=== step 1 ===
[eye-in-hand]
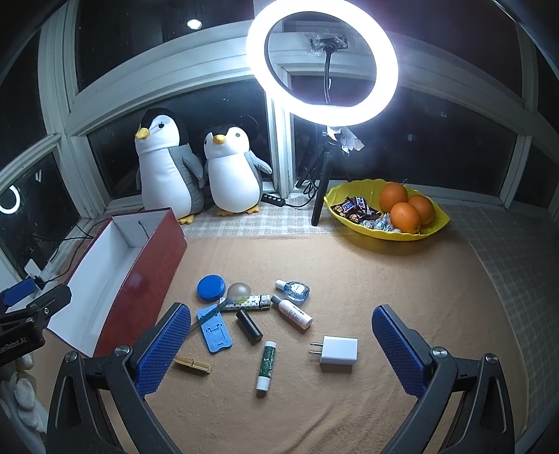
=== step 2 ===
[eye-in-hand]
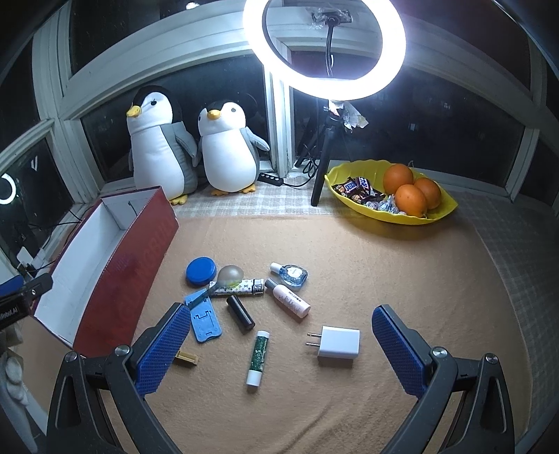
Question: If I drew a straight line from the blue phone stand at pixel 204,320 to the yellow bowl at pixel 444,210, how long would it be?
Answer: 20 inches

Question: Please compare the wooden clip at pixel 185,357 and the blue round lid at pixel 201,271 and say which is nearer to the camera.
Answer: The wooden clip

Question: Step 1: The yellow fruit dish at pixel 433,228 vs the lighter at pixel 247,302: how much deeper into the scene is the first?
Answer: 3 inches

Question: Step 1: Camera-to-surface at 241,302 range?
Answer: 13 inches

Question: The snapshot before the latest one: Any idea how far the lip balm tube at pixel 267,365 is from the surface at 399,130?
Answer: 24 inches

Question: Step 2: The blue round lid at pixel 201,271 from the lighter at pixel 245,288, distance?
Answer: 3 inches

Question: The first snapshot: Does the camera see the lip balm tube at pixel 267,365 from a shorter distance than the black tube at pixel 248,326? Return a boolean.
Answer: True

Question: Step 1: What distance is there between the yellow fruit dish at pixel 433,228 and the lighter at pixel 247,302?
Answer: 17 inches

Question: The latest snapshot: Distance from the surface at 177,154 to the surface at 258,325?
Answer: 16 inches

